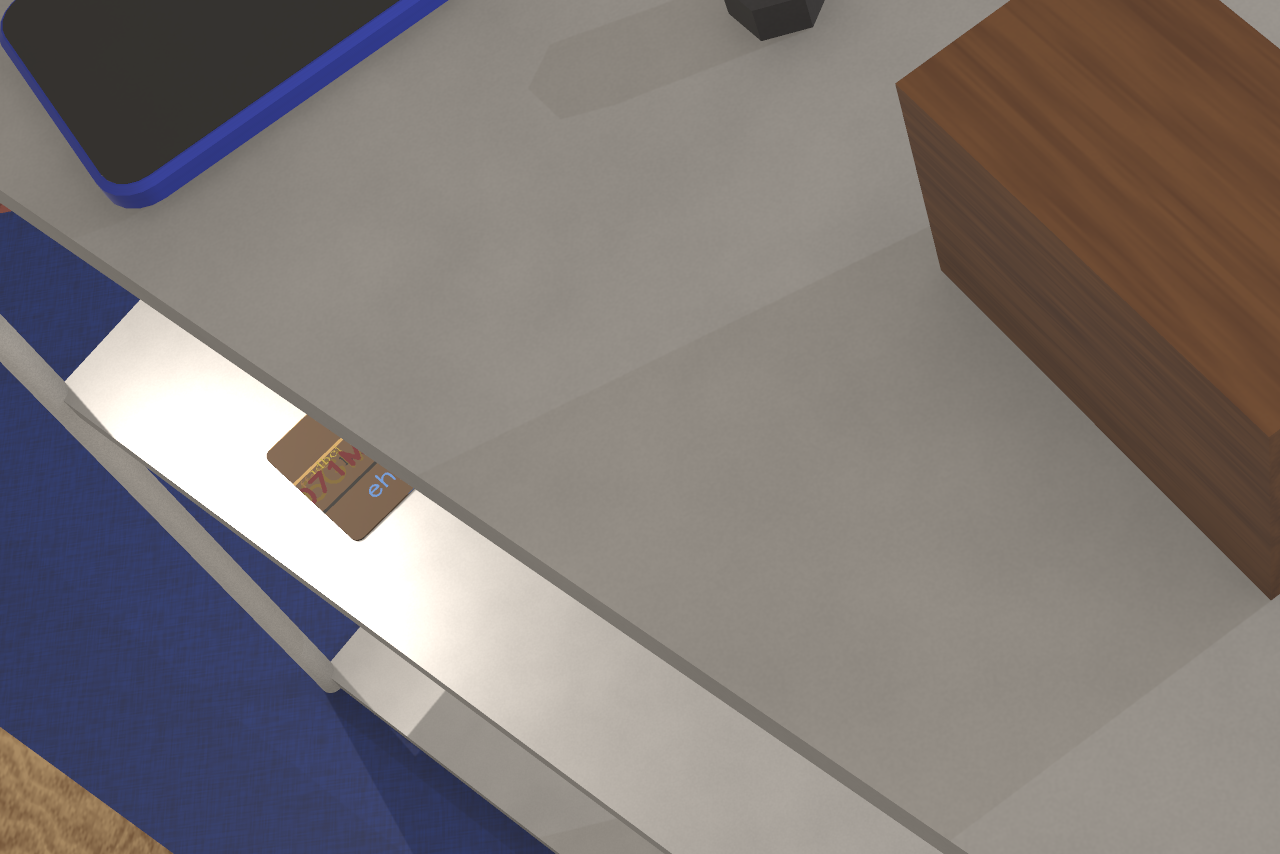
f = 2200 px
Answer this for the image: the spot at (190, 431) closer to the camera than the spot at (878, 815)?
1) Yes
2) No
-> 2
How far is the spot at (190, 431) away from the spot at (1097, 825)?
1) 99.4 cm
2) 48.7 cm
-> 2
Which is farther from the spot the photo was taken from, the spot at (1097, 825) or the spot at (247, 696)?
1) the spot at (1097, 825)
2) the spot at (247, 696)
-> 2
